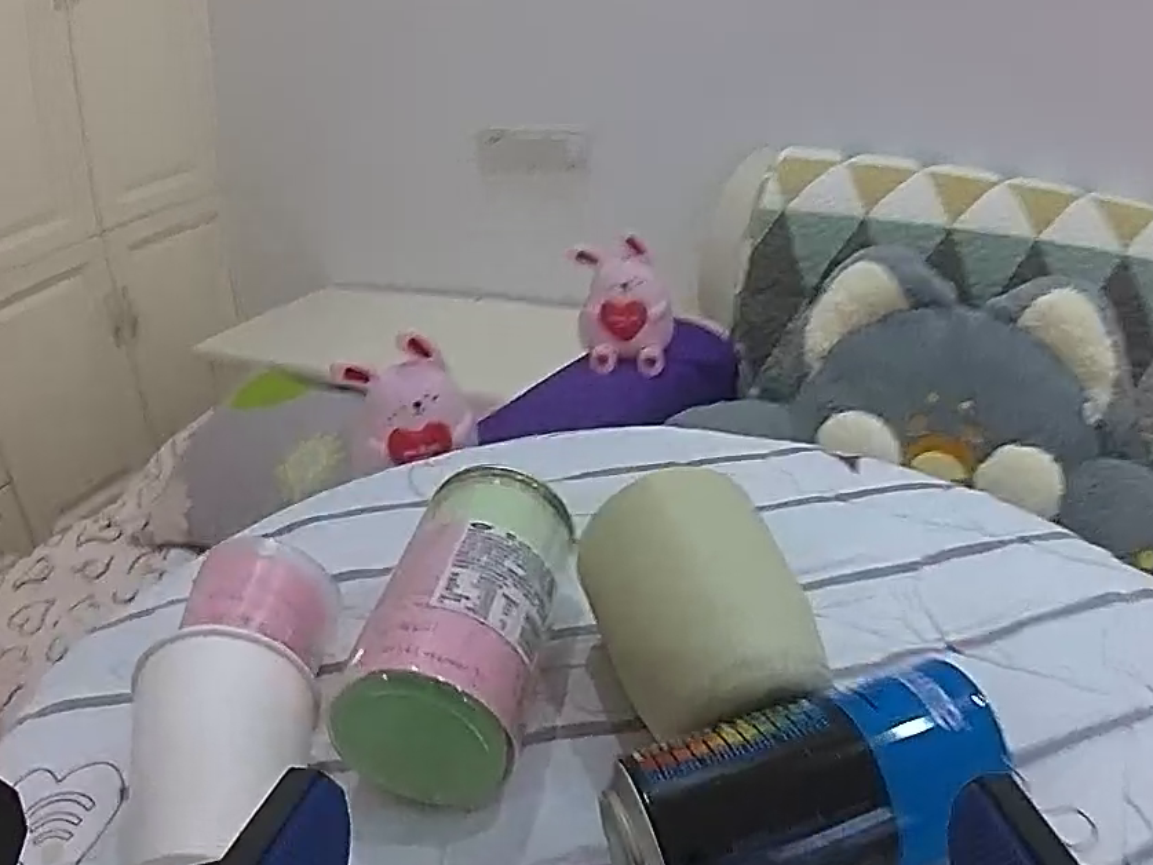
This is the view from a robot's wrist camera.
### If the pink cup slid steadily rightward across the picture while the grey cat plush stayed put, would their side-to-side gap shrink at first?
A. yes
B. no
A.

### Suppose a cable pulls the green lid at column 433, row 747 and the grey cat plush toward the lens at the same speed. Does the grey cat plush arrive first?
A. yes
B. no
B.

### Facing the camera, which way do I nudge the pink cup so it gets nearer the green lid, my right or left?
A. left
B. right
A.

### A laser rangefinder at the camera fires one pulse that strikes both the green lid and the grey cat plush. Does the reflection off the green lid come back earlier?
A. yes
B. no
A.

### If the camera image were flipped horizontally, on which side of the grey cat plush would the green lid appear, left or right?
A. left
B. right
B.

